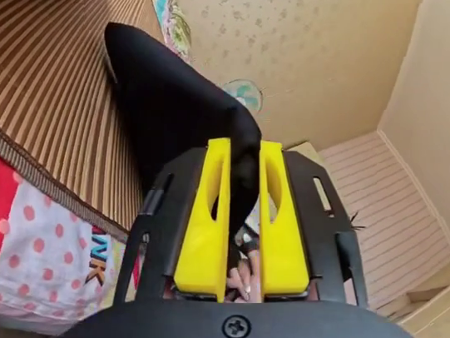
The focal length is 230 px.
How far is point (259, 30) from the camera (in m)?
2.153
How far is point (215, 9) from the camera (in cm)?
189.1
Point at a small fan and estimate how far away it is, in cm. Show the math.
Position in the image: (242, 91)
Edges: (232, 81), (261, 104)
Apparent size = sqrt((261 - 232)^2 + (104 - 81)^2) = 37 px
Real size ≈ 37.0 cm
Distance from the camera = focal length * real size / apparent size = 230 * 37.0 / 37 = 230.0 cm
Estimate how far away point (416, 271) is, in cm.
262.6
